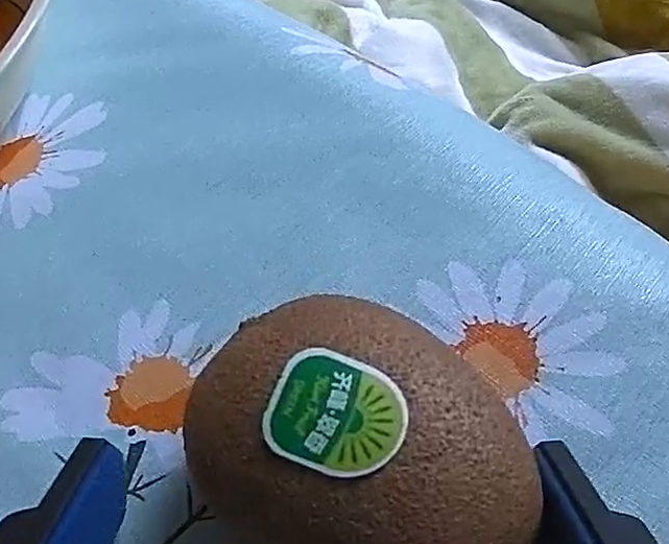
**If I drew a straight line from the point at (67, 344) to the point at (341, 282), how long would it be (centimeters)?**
About 6.8 cm.

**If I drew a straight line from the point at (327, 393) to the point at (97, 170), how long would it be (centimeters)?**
About 11.6 cm.

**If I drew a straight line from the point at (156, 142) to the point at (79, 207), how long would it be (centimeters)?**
About 3.0 cm.

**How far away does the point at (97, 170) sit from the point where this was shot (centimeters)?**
About 17.6 cm.

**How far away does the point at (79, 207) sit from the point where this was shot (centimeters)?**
About 16.9 cm.

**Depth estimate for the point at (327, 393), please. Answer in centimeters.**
About 9.5 cm.

